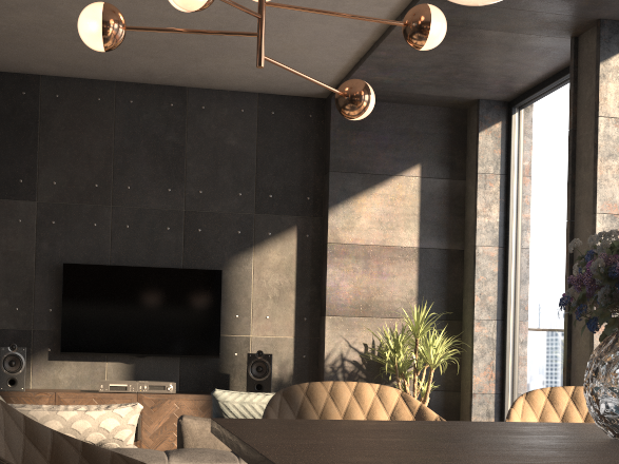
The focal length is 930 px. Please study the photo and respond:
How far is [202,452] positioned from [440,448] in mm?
1511

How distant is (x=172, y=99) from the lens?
7.79 meters

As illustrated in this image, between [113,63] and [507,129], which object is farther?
[507,129]

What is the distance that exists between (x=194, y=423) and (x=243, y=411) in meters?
0.17

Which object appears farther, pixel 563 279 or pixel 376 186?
pixel 376 186

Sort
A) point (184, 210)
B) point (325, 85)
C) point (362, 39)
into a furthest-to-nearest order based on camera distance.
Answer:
1. point (184, 210)
2. point (362, 39)
3. point (325, 85)

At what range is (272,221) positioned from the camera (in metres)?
7.85

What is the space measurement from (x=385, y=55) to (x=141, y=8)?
173 cm

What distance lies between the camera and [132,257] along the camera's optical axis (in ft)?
24.8

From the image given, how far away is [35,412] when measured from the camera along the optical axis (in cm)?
279

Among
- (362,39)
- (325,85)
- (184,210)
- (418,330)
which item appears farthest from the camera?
(184,210)

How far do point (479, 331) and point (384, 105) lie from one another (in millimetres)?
2044

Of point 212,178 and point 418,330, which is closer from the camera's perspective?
point 418,330

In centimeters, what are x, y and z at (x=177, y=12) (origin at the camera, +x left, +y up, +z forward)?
(84, 140, 614)

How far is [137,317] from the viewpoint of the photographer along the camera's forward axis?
24.4 ft

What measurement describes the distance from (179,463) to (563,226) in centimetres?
475

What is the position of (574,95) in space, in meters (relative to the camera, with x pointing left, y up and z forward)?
(-1.72, 0.88, 6.21)

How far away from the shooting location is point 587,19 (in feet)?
19.6

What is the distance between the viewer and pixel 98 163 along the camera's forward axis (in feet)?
24.9

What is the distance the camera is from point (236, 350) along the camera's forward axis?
25.1ft

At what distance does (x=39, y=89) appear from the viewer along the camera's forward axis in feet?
24.8

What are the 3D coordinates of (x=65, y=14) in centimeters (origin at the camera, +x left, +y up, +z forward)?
(159, 140, 623)

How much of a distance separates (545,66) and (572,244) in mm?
5512
